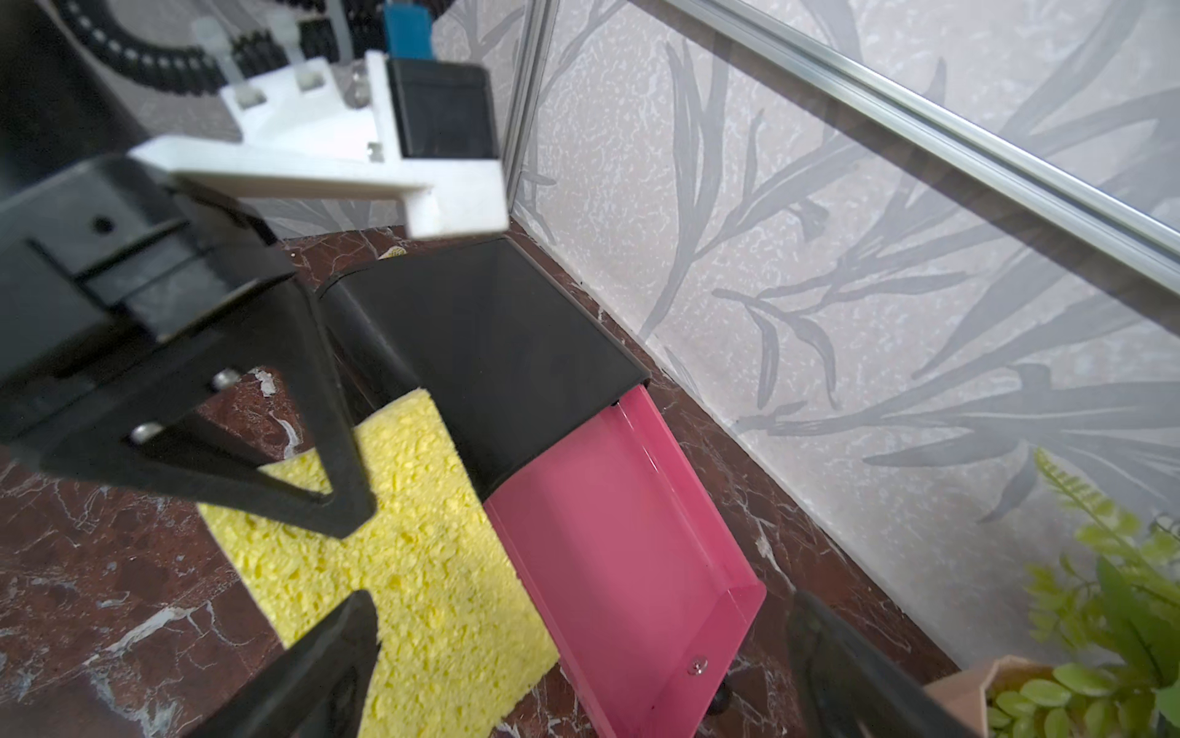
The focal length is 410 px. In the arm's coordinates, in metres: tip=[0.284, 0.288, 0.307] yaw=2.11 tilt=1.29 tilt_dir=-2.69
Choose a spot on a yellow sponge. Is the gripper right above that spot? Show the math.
Yellow sponge: pixel (469, 652)
Where the gripper would land: (504, 700)
Error right in the image ≈ -0.017 m
Error up in the image ≈ 0.010 m
Image right, in the arm's axes = (cos(yaw), sin(yaw)) = (cos(2.11), sin(2.11)) = (-0.513, 0.858)
Image up, in the arm's axes = (-sin(yaw), cos(yaw)) = (-0.858, -0.513)
Move = error right × image right + error up × image up = -0.017 × (-0.513, 0.858) + 0.010 × (-0.858, -0.513) = (0.000, -0.020) m
Target = tip + move = (0.284, 0.288) + (0.000, -0.020) = (0.284, 0.268) m
Length of the move = √(0.000² + (-0.020)²) = 0.02000 m
Lined up (within 0.02 m)? 0.02000 ≥ 0.02, so no
